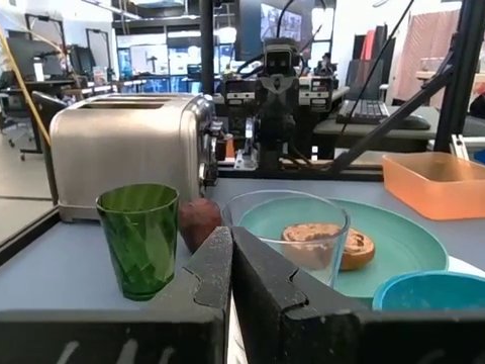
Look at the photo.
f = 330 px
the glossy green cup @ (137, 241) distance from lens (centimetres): 35
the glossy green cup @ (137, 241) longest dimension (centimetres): 13
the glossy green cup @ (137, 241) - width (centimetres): 8
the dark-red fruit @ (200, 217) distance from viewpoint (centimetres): 44
